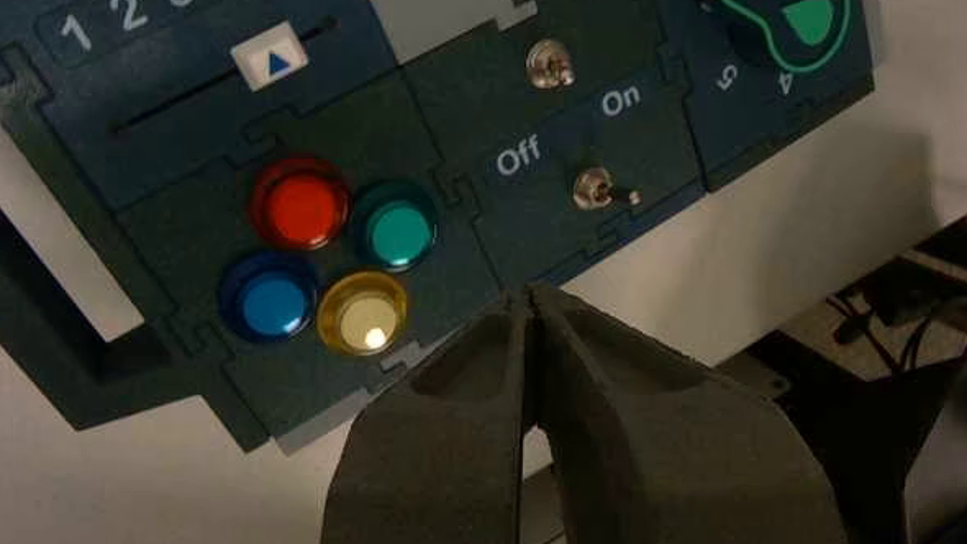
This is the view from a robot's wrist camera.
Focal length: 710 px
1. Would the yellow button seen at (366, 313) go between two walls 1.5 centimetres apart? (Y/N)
N.
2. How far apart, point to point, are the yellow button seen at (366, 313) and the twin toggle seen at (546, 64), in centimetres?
Around 10.8 centimetres, point to point.
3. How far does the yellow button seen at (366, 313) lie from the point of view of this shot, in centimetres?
About 24.9 centimetres from the camera.
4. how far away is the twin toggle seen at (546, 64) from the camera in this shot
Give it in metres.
About 0.252 metres.
